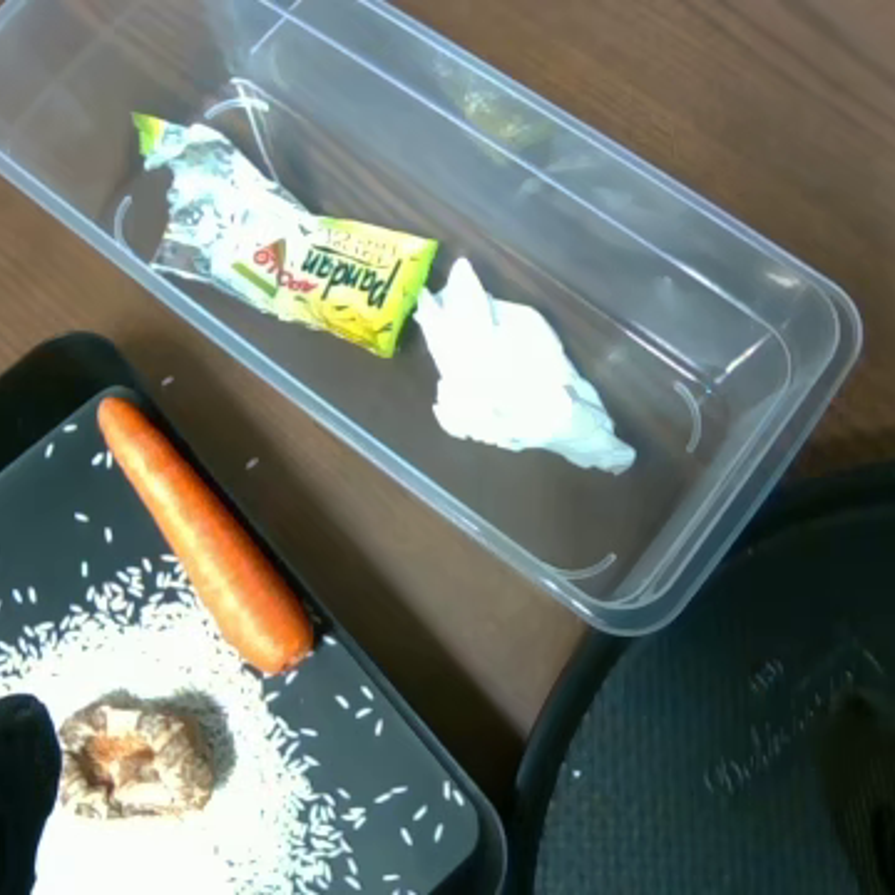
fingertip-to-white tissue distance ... 228 millimeters
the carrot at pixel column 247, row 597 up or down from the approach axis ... down
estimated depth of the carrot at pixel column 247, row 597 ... 310 millimeters
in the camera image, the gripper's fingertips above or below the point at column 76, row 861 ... above
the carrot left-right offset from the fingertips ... 73 millimeters left
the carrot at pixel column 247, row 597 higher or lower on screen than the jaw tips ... higher
